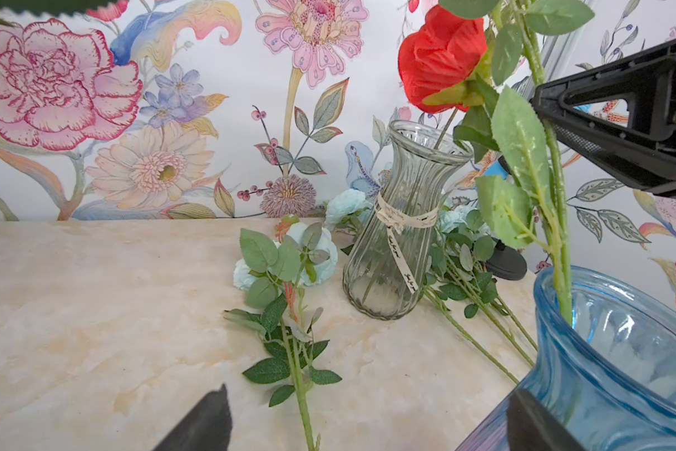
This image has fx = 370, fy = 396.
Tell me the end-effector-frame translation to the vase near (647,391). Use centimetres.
10 cm right, 3 cm down, 3 cm forward
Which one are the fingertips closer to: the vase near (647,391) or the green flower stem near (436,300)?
The vase
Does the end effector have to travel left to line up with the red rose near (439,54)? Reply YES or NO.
NO
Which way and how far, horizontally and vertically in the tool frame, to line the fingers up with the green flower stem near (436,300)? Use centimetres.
9 cm right, 26 cm down
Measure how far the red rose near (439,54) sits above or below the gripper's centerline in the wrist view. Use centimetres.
6 cm up
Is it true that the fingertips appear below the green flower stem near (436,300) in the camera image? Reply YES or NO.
YES
